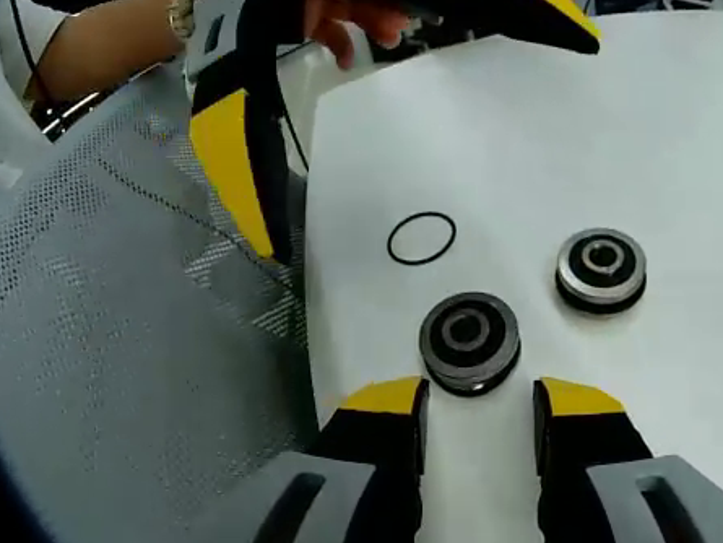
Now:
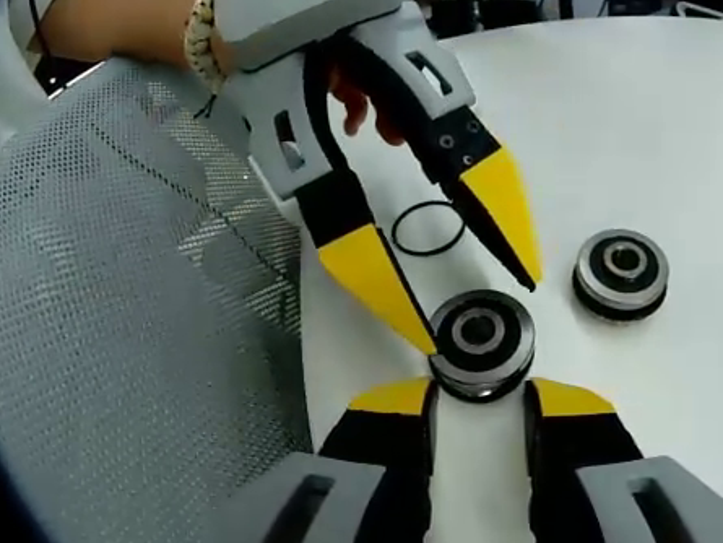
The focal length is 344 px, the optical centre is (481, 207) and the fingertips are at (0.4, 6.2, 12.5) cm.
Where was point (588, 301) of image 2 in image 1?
[569, 297]
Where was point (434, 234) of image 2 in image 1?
[426, 245]
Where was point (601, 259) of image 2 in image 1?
[580, 257]
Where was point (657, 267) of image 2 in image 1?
[634, 262]
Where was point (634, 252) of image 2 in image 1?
[611, 249]
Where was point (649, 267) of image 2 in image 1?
[626, 262]
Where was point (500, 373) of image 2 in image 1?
[488, 368]
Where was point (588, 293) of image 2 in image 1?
[568, 290]
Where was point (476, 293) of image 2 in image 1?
[464, 296]
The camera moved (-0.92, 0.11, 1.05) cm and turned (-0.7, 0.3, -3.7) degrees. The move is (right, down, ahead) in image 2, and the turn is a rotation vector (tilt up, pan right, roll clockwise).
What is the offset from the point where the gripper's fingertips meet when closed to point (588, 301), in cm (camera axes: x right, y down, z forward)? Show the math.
In image 1: (569, 297)
Lens distortion: too large to triangulate
Depth ~ 13.3 cm
Right of the camera ~ 4.4 cm
Down from the camera ~ 3.9 cm
Offset = (right, down, depth) - fingertips = (4.4, 3.9, 13.3) - (0.4, 6.2, 12.5) = (4.0, -2.3, 0.8) cm
Would the fingertips close on that exact spot? no
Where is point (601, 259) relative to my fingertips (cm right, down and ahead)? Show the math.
In image 1: (580, 257)
Lens distortion: too large to triangulate
Depth ~ 13.8 cm
Right of the camera ~ 5.1 cm
Down from the camera ~ 2.2 cm
Offset = (right, down, depth) - fingertips = (5.1, 2.2, 13.8) - (0.4, 6.2, 12.5) = (4.7, -4.0, 1.3) cm
Would the fingertips close on that exact spot? no
